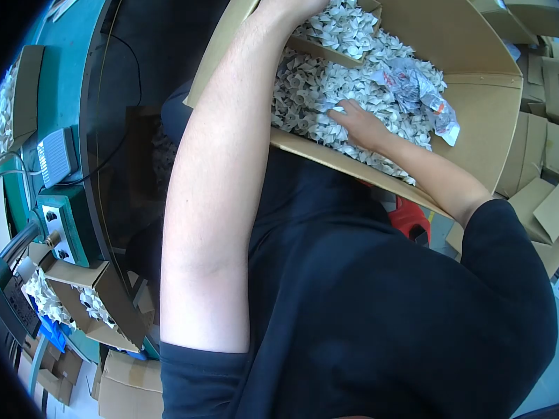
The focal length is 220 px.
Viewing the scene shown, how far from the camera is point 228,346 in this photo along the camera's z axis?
162 millimetres

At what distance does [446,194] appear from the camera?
28.4 cm

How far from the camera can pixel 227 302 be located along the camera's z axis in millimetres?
180

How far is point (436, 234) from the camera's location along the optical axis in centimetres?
119.0

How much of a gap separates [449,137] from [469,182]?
0.751 feet

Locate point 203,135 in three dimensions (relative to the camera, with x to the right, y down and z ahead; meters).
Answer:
(-0.062, -0.059, 0.158)

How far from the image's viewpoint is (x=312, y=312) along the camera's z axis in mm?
198

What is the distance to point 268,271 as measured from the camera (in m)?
0.330

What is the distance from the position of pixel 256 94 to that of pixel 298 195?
238 mm

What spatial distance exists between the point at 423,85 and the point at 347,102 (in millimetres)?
196

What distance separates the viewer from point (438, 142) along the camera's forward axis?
463 millimetres

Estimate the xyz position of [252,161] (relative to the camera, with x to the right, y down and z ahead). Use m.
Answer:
(-0.023, -0.041, 0.177)

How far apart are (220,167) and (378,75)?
0.464m

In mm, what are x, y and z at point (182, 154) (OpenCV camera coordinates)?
(-82, -46, 164)

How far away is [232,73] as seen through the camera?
0.151 metres

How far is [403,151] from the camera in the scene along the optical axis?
1.165 ft
